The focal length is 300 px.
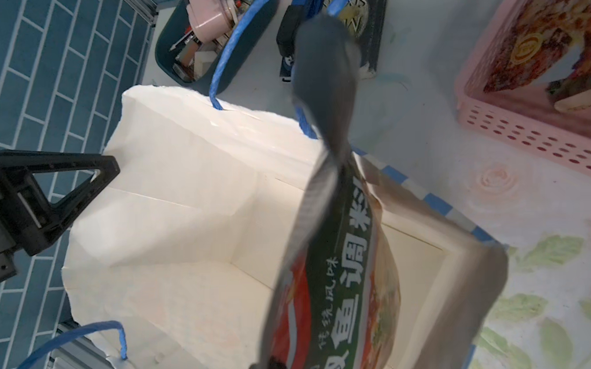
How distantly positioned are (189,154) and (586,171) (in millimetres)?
427

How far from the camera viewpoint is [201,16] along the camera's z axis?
1.679ft

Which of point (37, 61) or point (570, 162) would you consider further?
point (37, 61)

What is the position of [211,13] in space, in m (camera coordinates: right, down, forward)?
(-0.147, -0.269, 0.509)

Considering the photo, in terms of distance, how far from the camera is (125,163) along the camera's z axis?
0.842 feet

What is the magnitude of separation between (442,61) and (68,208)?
0.478 metres

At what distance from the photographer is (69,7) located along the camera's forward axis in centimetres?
55.7

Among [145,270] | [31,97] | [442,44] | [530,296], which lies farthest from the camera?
[31,97]

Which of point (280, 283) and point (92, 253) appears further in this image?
point (92, 253)

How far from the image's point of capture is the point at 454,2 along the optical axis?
46.4cm

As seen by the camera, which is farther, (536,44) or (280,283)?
(536,44)

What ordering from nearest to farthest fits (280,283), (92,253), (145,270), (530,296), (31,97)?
(280,283) < (92,253) < (145,270) < (530,296) < (31,97)

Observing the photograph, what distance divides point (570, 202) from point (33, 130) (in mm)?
818

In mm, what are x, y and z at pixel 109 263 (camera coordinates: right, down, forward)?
(-191, 76, 278)

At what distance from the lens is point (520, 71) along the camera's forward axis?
1.216 feet

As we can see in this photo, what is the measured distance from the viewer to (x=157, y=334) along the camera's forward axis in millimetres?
250

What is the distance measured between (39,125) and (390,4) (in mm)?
650

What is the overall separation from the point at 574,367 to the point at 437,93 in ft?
1.068

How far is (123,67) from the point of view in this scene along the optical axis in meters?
0.681

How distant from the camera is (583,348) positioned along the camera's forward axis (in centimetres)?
33.5

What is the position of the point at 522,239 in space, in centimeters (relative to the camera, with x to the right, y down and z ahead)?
(25.7, 6.1, 37.2)

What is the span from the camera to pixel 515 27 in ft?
1.257

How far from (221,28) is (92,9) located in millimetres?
323
